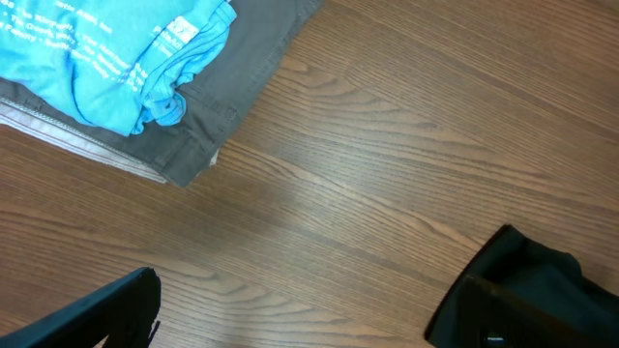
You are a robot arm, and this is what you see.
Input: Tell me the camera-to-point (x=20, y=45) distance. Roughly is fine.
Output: Seen from the camera, point (x=20, y=45) lies at a depth of 27 cm.
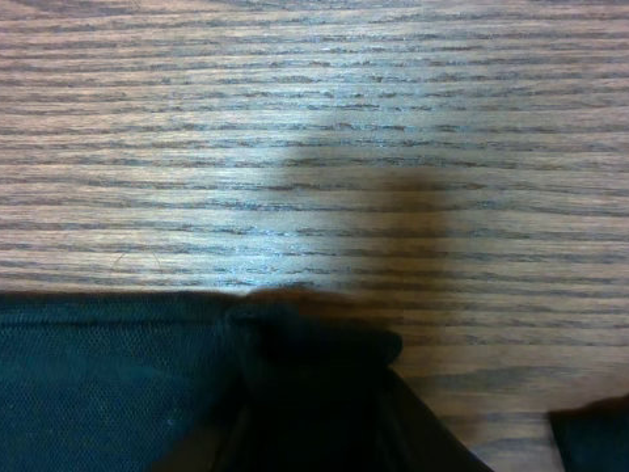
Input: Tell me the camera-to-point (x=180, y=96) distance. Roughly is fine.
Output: Seen from the camera, point (x=180, y=96) lies at a depth of 10 cm.
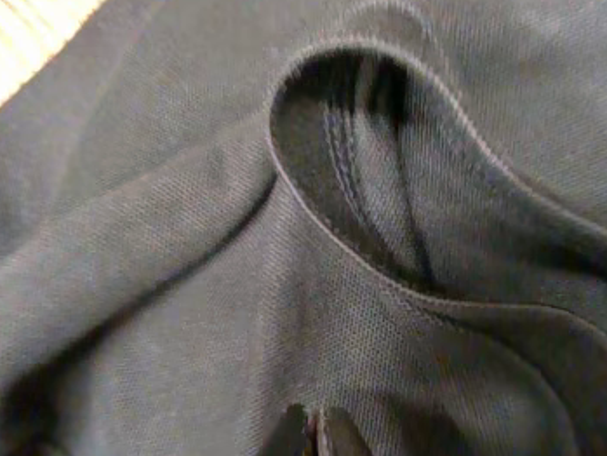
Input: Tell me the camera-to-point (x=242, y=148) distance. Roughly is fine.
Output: Seen from the camera, point (x=242, y=148) lies at a depth of 13 cm.
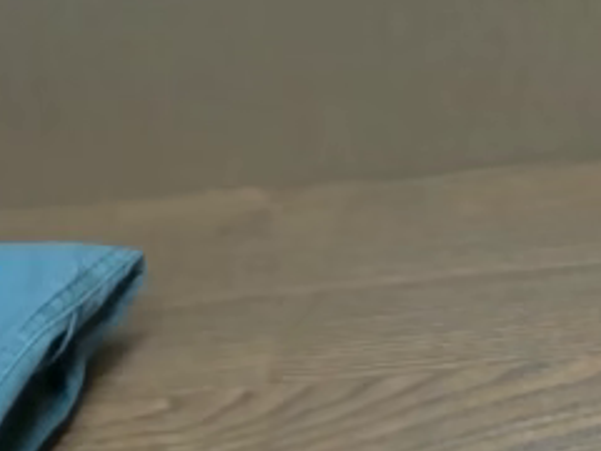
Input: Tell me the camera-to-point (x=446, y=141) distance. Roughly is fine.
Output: Seen from the camera, point (x=446, y=141) lies at a depth of 61 cm.
